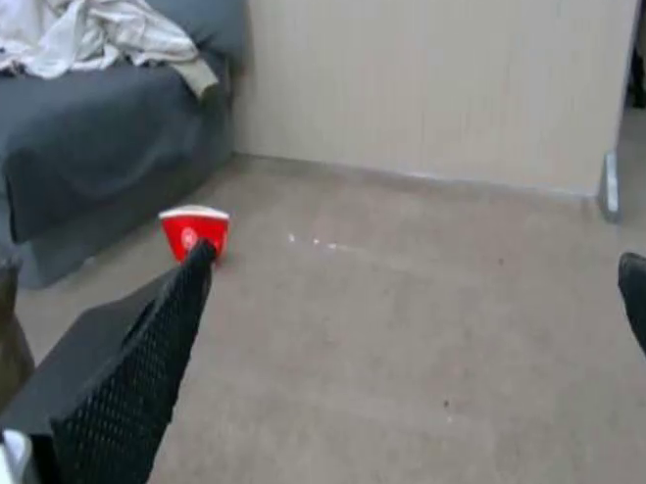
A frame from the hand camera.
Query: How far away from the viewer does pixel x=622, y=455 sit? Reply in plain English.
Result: In camera coordinates, pixel x=622, y=455 has a depth of 63.0 centimeters.
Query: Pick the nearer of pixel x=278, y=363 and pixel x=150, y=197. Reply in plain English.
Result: Between pixel x=278, y=363 and pixel x=150, y=197, the one closer to the camera is pixel x=278, y=363.
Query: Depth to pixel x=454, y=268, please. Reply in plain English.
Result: From where the picture was taken, pixel x=454, y=268 is about 105.4 centimeters away.
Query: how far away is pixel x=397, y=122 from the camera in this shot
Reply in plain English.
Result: As far as I can tell, pixel x=397, y=122 is 146.0 centimeters from the camera.
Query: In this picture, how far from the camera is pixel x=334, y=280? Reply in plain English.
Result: From where the picture was taken, pixel x=334, y=280 is about 104.5 centimeters away.
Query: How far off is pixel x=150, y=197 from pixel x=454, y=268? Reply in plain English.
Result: The distance of pixel x=454, y=268 from pixel x=150, y=197 is about 79.4 centimeters.
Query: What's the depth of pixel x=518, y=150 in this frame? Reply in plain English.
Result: Pixel x=518, y=150 lies at roughly 135.6 centimeters from the camera.
